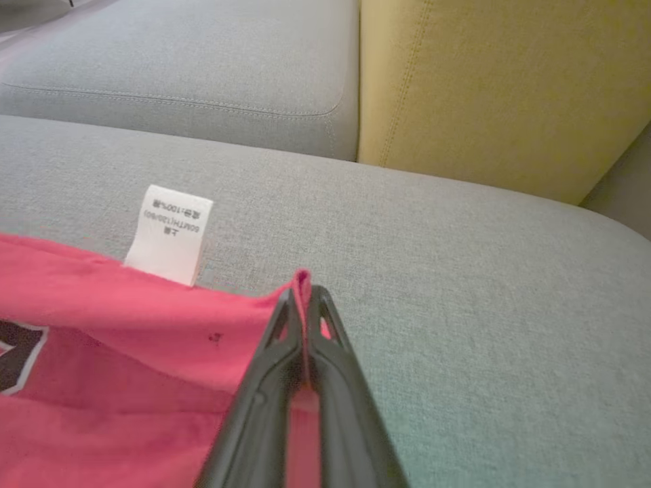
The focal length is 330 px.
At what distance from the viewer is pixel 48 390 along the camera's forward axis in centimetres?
12.8

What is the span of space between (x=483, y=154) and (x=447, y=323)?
29.6 cm

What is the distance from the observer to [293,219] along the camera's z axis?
0.801 feet

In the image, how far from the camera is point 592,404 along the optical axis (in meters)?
0.176

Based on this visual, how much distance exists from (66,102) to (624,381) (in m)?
0.656

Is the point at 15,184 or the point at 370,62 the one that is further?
the point at 370,62

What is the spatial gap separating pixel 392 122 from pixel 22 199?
1.250 feet

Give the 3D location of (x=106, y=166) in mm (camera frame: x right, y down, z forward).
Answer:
(-178, -64, 264)

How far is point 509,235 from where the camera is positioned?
278 mm

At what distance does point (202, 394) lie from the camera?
135mm

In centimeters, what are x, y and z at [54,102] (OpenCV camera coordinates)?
(-38.1, -20.2, 45.1)

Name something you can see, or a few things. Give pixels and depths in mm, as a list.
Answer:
- yellow back cushion (510, 81): 363 mm

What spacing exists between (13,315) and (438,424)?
198 mm

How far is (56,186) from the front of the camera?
9.24 inches

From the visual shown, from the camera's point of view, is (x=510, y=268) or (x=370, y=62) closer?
(x=510, y=268)

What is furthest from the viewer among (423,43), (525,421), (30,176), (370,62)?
(370,62)

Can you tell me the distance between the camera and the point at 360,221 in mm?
255

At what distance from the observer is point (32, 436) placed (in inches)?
4.50
